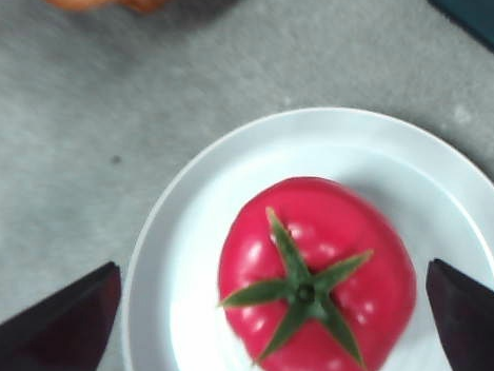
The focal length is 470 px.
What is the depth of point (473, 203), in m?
0.213
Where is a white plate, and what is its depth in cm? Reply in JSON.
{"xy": [186, 364], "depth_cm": 22.9}
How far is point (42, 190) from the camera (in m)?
0.281
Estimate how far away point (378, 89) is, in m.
0.248
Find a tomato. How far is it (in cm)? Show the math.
Location: (341, 334)
Edges: (229, 234), (398, 334)
Apparent size = √((398 - 229)² + (334 - 234)²) = 196 px
Real size ≈ 7.2 cm
Depth = focal length × real size / apparent size = 470 × 7.2 / 196 = 17.3 cm
